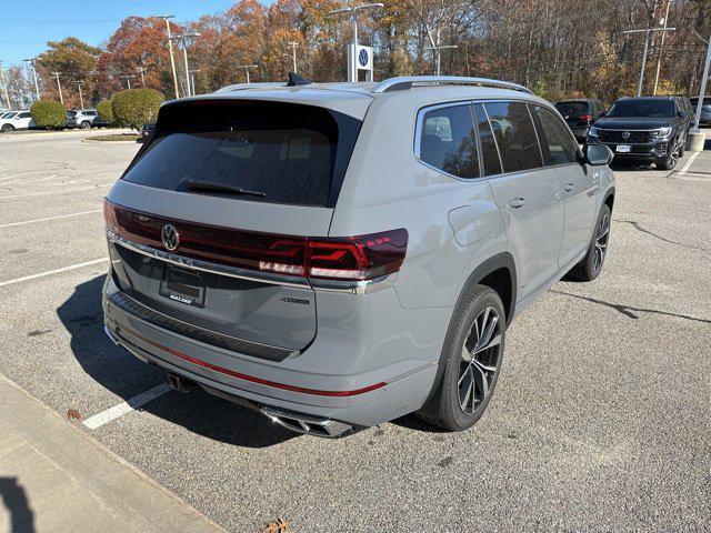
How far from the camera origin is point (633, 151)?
1372 centimetres

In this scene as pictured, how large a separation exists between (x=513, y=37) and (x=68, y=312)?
56885mm

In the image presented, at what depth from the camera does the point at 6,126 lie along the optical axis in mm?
46969

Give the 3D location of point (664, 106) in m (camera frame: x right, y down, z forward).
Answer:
(8.35, -4.33, 14.96)

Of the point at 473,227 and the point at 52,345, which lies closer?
the point at 473,227

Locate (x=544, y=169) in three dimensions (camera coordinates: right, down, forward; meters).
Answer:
(1.32, -0.68, 3.86)

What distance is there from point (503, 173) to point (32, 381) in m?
3.24

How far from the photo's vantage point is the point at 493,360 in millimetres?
3240

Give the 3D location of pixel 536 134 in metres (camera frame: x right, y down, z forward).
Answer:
(1.27, -0.92, 3.90)

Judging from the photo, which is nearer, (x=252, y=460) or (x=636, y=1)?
(x=252, y=460)

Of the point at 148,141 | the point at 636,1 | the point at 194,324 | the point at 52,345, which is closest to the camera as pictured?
the point at 194,324

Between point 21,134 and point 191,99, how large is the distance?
45.7 m

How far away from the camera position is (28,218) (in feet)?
28.7

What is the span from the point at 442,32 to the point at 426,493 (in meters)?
57.8

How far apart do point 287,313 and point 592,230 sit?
3.79 m

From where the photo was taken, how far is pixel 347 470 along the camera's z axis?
9.01 feet

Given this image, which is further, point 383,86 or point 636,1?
point 636,1

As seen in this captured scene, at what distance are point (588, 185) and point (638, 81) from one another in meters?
46.2

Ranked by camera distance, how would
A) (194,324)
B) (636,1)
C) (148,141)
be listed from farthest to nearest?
(636,1) > (148,141) > (194,324)

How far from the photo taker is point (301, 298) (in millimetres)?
2193

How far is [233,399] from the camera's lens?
2449 millimetres

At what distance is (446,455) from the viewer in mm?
2842

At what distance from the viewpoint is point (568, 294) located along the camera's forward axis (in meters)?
5.18
